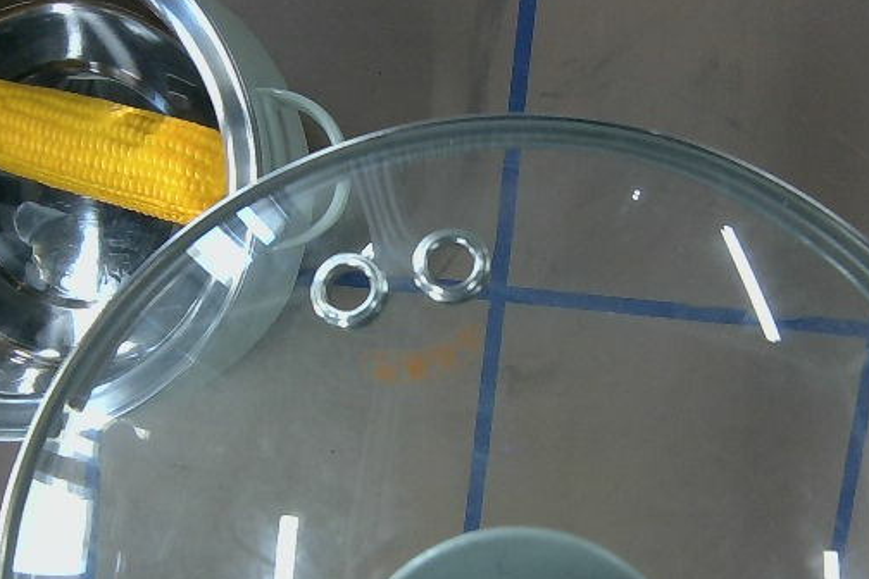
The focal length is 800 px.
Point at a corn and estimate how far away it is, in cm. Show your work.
Pixel: (149, 162)
Edges: (49, 184), (75, 95)
Span in the image = √((75 − 49)² + (184 − 95)²) = 93 px
Physical span ≈ 4.5 cm
Distance from the camera = focal length × physical span ÷ span in the image = 800 × 4.5 ÷ 93 = 38.7 cm
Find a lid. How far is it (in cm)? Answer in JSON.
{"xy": [585, 329], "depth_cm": 46.3}
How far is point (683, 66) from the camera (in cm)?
46.5
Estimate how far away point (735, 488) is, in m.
0.478
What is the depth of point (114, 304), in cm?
19.3
